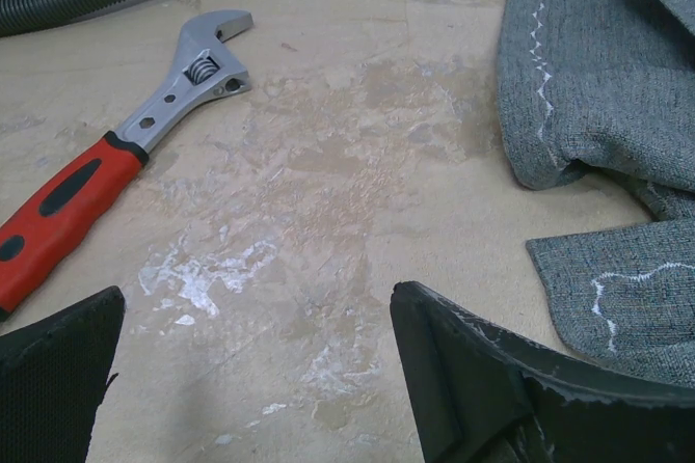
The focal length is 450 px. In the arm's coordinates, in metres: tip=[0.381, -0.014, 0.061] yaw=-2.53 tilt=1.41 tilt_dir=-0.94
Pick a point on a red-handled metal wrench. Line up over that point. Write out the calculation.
Red-handled metal wrench: pixel (46, 228)
Where the gripper would land: (281, 341)
Offset right in the image ≈ -0.113 m
Offset up in the image ≈ 0.052 m
Image right, in the arm's axes = (cos(yaw), sin(yaw)) = (cos(-2.53), sin(-2.53)) = (-0.819, -0.574)
Image up, in the arm's axes = (-sin(yaw), cos(yaw)) = (0.574, -0.819)
Move = offset right × image right + offset up × image up = -0.113 × (-0.819, -0.574) + 0.052 × (0.574, -0.819) = (0.122, 0.022) m
Target = tip + move = (0.381, -0.014) + (0.122, 0.022) = (0.503, 0.008) m
Distance to move = √(0.122² + 0.022²) = 0.124 m
Lined up already (within 0.02 m)? 0.124 ≥ 0.02, so no
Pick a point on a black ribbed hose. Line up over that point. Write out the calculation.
Black ribbed hose: pixel (31, 10)
Where the gripper would land: (281, 341)
Offset right in the image ≈ -0.173 m
Offset up in the image ≈ 0.229 m
Image right, in the arm's axes = (cos(yaw), sin(yaw)) = (cos(-2.53), sin(-2.53)) = (-0.819, -0.574)
Image up, in the arm's axes = (-sin(yaw), cos(yaw)) = (0.574, -0.819)
Move = offset right × image right + offset up × image up = -0.173 × (-0.819, -0.574) + 0.229 × (0.574, -0.819) = (0.273, -0.088) m
Target = tip + move = (0.381, -0.014) + (0.273, -0.088) = (0.654, -0.102) m
Distance to move = √(0.273² + (-0.088)²) = 0.287 m
Lined up already (within 0.02 m)? 0.287 ≥ 0.02, so no
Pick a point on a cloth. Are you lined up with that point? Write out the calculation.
Cloth: pixel (609, 47)
Where the gripper would land: (281, 341)
Offset right in the image ≈ 0.186 m
Offset up in the image ≈ 0.155 m
Image right, in the arm's axes = (cos(yaw), sin(yaw)) = (cos(-2.53), sin(-2.53)) = (-0.819, -0.574)
Image up, in the arm's axes = (-sin(yaw), cos(yaw)) = (0.574, -0.819)
Move = offset right × image right + offset up × image up = 0.186 × (-0.819, -0.574) + 0.155 × (0.574, -0.819) = (-0.063, -0.234) m
Target = tip + move = (0.381, -0.014) + (-0.063, -0.234) = (0.318, -0.248) m
Distance to move = √((-0.063)² + (-0.234)²) = 0.242 m
Lined up (within 0.02 m)? 0.242 ≥ 0.02, so no
